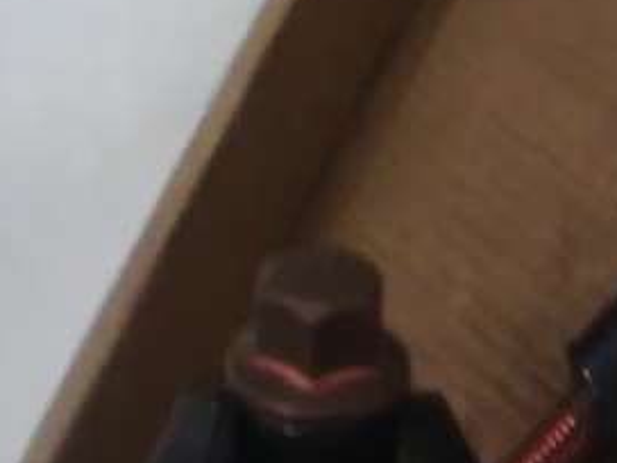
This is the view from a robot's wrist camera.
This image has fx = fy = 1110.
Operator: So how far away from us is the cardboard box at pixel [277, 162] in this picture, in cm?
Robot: 22 centimeters
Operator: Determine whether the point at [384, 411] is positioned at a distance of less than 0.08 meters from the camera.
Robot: no
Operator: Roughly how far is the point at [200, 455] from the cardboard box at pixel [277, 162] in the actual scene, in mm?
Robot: 116 millimeters
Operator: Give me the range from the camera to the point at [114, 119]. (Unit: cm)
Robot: 26 centimeters
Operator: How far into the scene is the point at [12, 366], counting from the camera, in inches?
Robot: 10 inches
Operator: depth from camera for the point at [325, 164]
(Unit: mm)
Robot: 237 millimeters
